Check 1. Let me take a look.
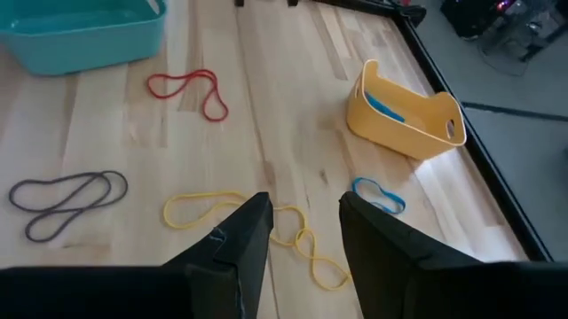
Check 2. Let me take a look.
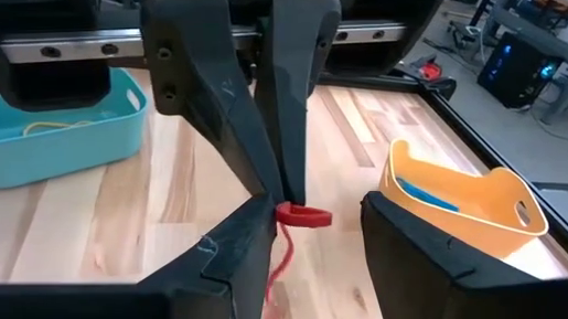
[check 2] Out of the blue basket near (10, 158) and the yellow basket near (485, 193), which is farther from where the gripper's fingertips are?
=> The yellow basket
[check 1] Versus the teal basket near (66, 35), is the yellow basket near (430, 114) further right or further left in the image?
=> Right
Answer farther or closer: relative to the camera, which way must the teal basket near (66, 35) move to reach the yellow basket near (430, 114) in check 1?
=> Farther
